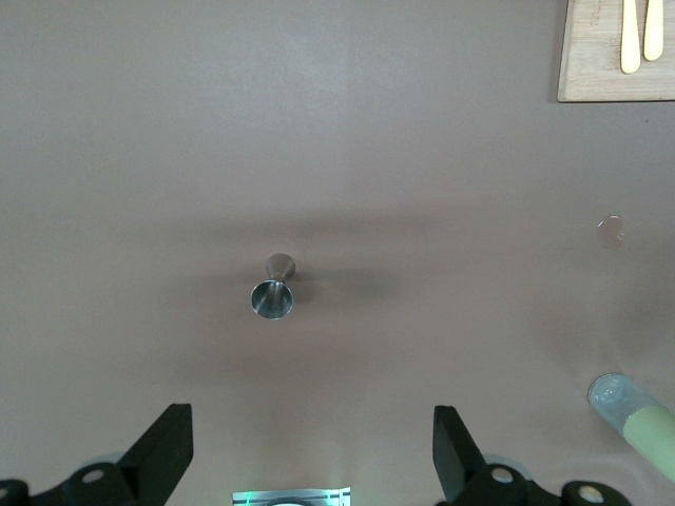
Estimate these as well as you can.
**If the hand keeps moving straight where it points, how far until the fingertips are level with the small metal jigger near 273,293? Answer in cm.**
In the pointing direction, the distance still to close between the jaws and the small metal jigger near 273,293 is 30.0 cm.

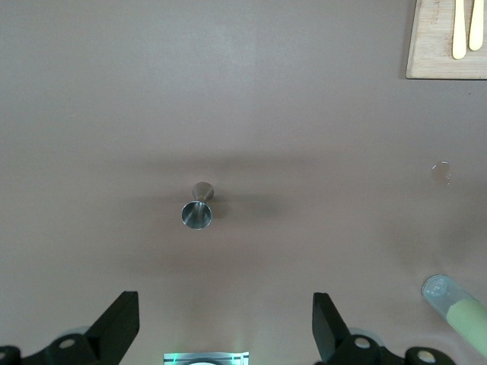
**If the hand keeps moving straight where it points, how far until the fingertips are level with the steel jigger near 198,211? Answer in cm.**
In the pointing direction, the distance still to close between the jaws and the steel jigger near 198,211 is 30.1 cm.

